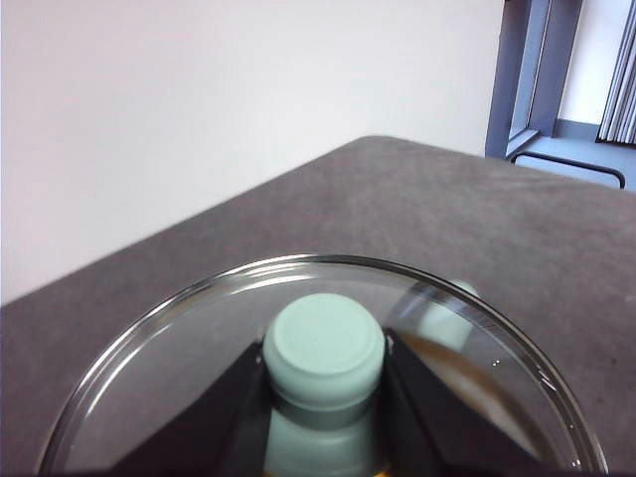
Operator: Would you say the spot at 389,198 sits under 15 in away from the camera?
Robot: No.
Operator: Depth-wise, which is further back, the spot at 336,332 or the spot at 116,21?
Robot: The spot at 116,21.
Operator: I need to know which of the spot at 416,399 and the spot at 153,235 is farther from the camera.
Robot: The spot at 153,235.
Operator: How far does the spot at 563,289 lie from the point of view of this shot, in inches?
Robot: 19.1 in.
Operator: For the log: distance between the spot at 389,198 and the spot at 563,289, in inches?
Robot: 11.0 in.
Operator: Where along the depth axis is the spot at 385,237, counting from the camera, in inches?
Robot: 23.2 in.
